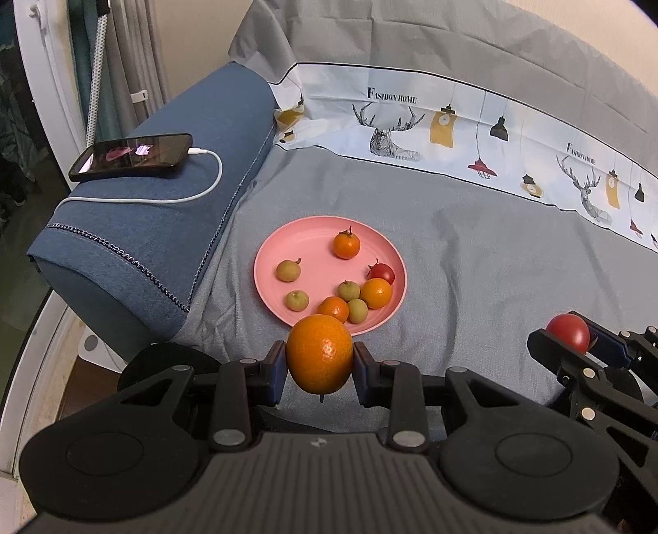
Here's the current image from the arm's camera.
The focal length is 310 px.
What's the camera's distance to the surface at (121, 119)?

65 centimeters.

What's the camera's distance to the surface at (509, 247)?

47 centimeters.

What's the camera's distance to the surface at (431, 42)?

52 centimeters.

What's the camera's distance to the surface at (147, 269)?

26 centimeters.

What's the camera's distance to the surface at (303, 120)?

68 centimeters.

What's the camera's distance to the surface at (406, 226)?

49 centimeters.

